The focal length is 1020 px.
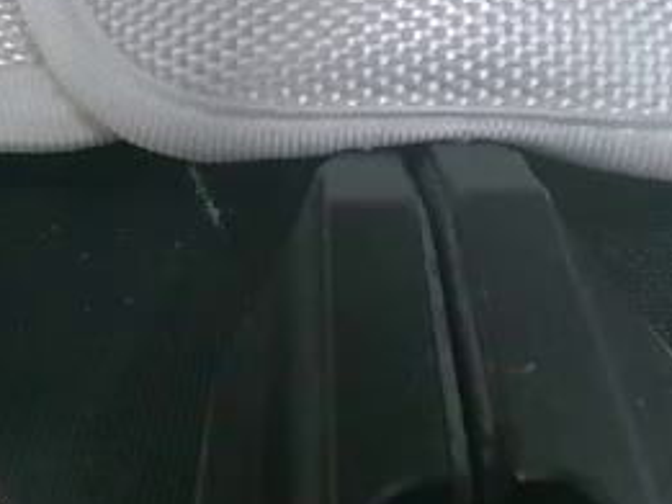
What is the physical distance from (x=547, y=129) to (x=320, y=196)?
0.03 metres

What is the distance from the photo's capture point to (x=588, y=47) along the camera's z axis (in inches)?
3.72

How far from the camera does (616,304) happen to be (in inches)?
2.66

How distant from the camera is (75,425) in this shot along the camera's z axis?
97 mm

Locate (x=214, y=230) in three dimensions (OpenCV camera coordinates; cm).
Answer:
(-1.2, -0.2, 10.2)

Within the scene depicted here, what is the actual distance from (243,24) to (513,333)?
46 millimetres

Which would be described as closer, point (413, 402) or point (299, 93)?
point (413, 402)

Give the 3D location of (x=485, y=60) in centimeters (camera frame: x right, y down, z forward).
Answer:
(1.4, -1.8, 9.4)

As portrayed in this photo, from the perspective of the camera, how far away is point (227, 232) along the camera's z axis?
0.10 metres

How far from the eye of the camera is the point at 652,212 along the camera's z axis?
0.10 metres

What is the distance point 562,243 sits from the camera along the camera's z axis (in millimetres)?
70

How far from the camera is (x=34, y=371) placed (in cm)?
10.0

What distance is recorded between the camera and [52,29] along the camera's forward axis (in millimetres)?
102

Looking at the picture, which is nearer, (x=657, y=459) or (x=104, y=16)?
(x=657, y=459)

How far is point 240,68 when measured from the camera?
3.71 inches

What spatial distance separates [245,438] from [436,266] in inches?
0.65

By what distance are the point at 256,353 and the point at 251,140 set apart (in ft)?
0.11

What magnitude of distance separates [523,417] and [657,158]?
48 mm

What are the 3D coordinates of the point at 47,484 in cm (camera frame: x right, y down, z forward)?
(-2.7, 2.1, 9.6)

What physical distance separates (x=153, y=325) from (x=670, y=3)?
59 millimetres
